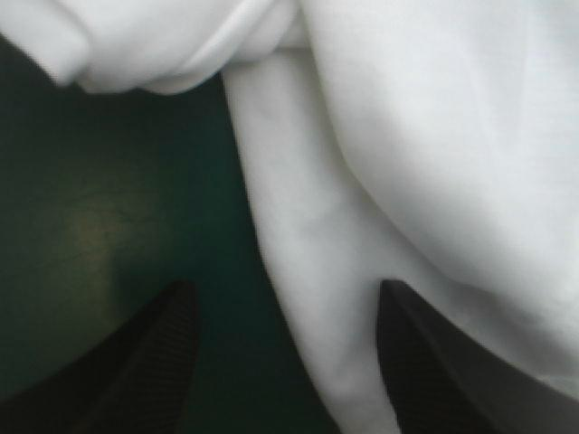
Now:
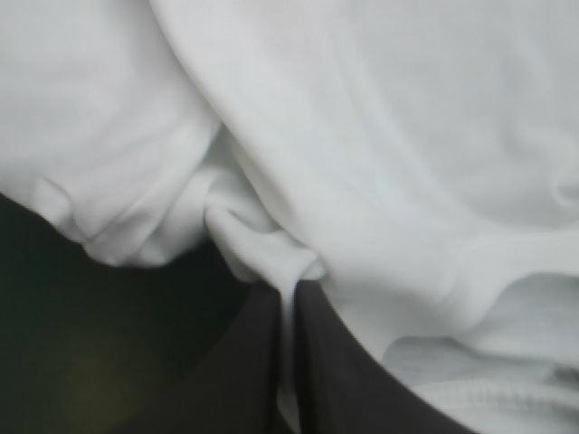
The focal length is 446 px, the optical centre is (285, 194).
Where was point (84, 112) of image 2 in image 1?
out of view
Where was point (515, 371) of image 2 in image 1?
out of view
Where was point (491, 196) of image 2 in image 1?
out of view
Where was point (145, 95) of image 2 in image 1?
out of view
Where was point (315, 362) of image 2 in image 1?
on the gripper
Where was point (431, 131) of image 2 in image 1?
out of view
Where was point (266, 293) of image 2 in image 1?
on the gripper
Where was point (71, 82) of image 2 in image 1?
out of view
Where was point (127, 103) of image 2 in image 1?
out of view
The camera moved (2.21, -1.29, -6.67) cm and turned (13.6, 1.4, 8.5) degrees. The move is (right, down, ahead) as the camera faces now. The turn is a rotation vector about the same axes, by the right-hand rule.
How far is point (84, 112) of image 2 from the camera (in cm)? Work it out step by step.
Same point in image 1: out of view, so can't triangulate
Estimated depth ≈ 12.1 cm
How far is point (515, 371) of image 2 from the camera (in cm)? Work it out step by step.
Same point in image 1: out of view, so can't triangulate
Estimated depth ≈ 14.3 cm
